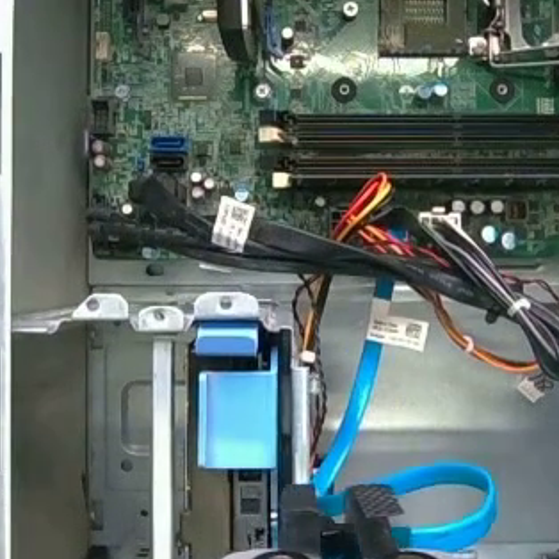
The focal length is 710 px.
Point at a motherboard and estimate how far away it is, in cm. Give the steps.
Position in the image: (397, 8)
Opposite edges: (93, 37), (554, 37)
Size in the image = 554 − 93 = 461 px
Real size ≈ 21.8 cm
Depth = focal length × real size / size in the image = 710 × 21.8 / 461 = 33.6 cm
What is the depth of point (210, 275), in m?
0.343
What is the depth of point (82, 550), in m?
0.319
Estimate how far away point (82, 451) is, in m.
0.327
